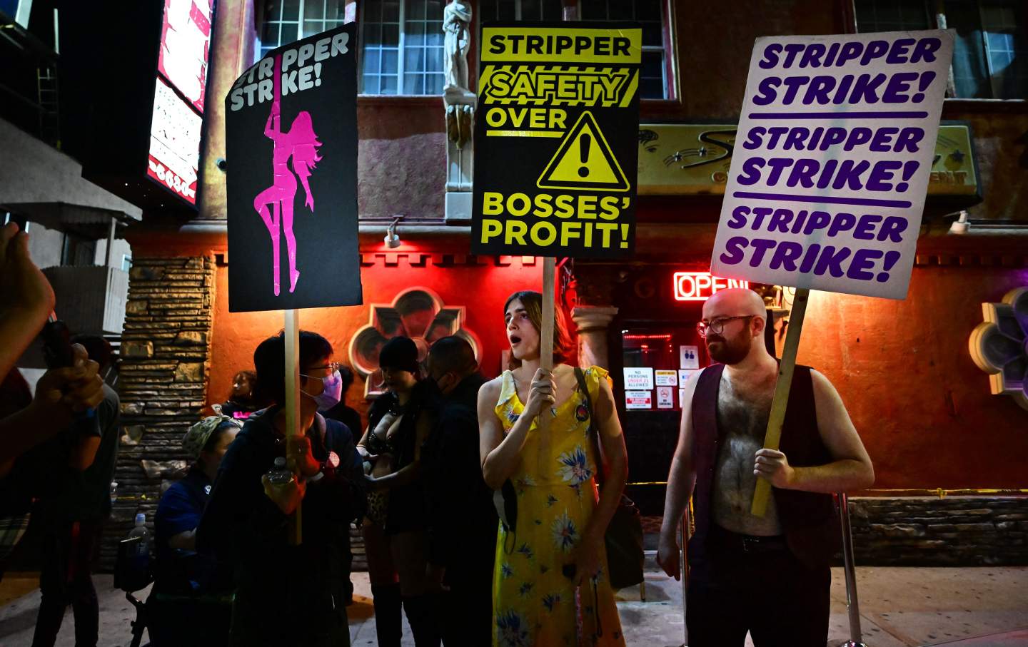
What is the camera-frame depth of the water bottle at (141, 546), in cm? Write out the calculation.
Opposite edges: (135, 515), (148, 569)
Real span across the view ≈ 29.0 cm
Apparent span = √((148 − 135)² + (569 − 515)²) = 56 px
Focal length ≈ 550 px
Depth = focal length × real span ÷ apparent span = 550 × 29.0 ÷ 56 = 284.8 cm
